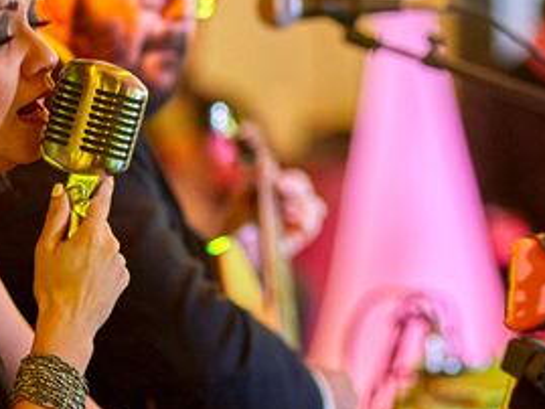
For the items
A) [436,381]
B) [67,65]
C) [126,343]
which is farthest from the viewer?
[436,381]

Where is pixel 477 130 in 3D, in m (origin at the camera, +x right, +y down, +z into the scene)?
(0.66, -0.24, 5.80)

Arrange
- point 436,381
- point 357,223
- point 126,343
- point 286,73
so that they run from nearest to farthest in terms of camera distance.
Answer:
point 126,343 < point 436,381 < point 357,223 < point 286,73

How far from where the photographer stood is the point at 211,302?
2.40 m

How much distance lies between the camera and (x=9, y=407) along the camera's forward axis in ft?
5.75

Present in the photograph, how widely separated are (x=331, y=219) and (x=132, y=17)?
11.6ft

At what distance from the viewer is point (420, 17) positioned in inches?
227

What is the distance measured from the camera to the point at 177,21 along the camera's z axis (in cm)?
265

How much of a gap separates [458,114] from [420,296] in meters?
2.87

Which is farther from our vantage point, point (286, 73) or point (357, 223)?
point (286, 73)

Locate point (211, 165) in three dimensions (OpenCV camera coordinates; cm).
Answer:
(-15, -10, 453)

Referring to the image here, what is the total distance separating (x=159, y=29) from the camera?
2625 millimetres

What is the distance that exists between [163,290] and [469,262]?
342 cm

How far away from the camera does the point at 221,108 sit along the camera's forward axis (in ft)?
10.1

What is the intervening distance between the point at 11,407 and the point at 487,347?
12.4 ft

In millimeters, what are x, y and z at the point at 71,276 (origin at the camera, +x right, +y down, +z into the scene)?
(-183, 66, 1682)

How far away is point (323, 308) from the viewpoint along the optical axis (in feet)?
18.6

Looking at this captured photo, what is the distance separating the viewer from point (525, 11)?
709 cm

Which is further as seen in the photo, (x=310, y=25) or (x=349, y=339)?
(x=310, y=25)

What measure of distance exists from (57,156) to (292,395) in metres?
0.86

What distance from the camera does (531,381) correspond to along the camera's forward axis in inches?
60.0

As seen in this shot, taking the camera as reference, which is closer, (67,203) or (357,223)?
(67,203)

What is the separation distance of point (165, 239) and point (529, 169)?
2849mm
